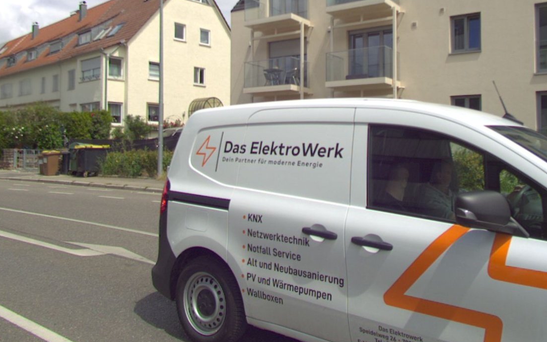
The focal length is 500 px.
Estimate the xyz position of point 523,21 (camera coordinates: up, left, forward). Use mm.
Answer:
(4707, -8078, 15761)

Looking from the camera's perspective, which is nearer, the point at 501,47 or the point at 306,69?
the point at 501,47

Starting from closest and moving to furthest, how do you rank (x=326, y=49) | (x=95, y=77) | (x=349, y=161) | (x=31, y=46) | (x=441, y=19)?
1. (x=349, y=161)
2. (x=441, y=19)
3. (x=326, y=49)
4. (x=95, y=77)
5. (x=31, y=46)

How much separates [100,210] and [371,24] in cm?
1245

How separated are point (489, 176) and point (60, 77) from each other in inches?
1612

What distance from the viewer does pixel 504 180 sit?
8.17 feet

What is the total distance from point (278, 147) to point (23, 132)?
26153 millimetres

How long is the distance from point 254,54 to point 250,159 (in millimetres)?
18699

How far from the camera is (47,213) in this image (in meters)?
10.4

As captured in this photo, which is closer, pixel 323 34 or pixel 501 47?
pixel 501 47

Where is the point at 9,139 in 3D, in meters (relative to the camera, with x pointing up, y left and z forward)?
(1.66, 14.24, 26.46)

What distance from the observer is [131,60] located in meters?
31.9

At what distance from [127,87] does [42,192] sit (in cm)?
1778

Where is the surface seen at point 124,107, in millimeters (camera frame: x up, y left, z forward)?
(4038, 9746, 32108)

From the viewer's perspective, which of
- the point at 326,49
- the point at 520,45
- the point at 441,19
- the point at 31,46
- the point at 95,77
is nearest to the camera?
the point at 520,45

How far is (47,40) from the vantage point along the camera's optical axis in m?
44.3

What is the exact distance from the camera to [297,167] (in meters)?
3.24

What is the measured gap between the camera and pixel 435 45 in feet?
56.8

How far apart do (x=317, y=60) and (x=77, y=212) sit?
40.0 feet

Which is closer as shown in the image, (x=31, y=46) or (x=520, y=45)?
(x=520, y=45)

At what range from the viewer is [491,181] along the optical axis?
251 cm

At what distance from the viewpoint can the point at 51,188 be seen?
663 inches

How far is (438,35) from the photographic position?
17.3 m
